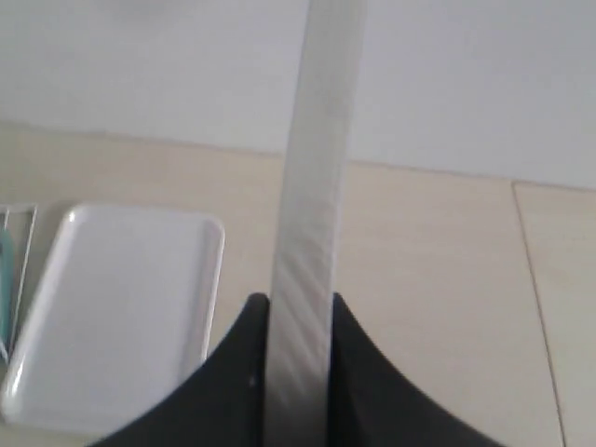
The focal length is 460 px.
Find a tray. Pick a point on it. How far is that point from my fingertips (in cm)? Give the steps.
Where the fingertips would meet: pixel (294, 326), depth ~ 12.0 cm
Tray: pixel (116, 326), depth ~ 51.5 cm
Ahead = object depth - fingertip depth = 51.5 - 12.0 = 39.5 cm
Right of the fingertips ~ -19.9 cm
Down from the fingertips ~ 10.4 cm
Straight-line distance = sqrt(ahead**2 + right**2 + down**2) = sqrt(39.5**2 + (-19.9)**2 + 10.4**2) = 45.4 cm
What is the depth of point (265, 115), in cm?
55.9
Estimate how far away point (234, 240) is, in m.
0.583
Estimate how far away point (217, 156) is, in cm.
64.2
